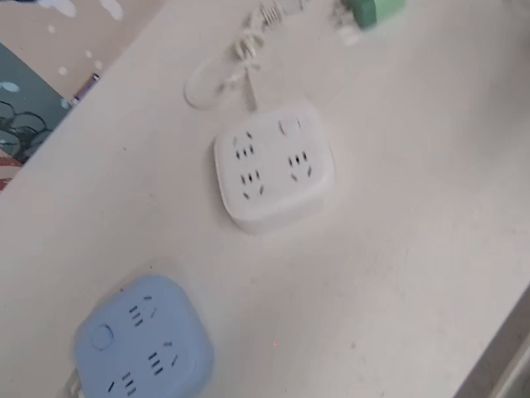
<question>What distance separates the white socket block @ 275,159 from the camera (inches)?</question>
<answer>14.5</answer>
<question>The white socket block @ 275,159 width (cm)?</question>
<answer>9.7</answer>
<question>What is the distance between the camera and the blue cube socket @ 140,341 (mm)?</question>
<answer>343</answer>
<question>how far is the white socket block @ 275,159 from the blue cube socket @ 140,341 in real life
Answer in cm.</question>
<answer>17.4</answer>
